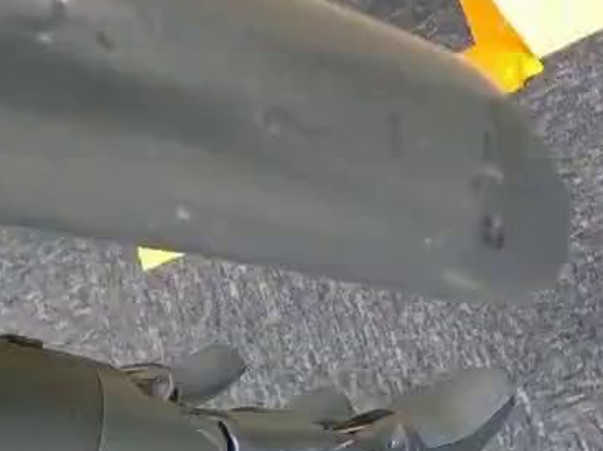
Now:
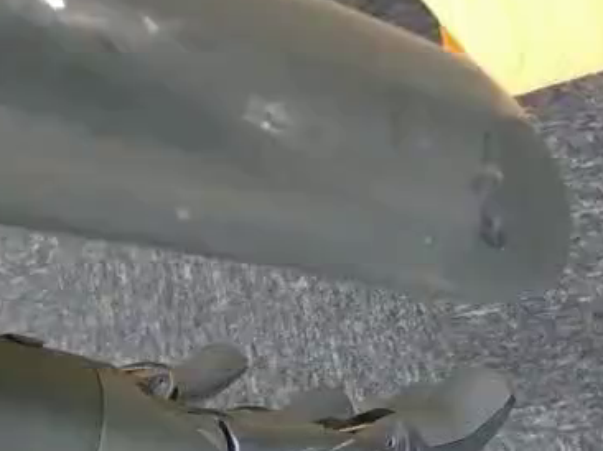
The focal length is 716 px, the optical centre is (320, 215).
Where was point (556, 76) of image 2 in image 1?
[589, 27]
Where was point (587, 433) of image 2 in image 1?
out of view
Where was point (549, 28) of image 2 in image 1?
out of view
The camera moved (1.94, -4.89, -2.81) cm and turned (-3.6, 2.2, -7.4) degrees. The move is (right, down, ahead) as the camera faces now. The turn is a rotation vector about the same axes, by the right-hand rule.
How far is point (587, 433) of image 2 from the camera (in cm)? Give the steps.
Match in image 1: out of view, so can't triangulate
Depth by eye ≈ 63.5 cm
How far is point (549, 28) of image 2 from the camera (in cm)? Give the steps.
Match in image 1: out of view, so can't triangulate
Depth by eye ≈ 54.4 cm
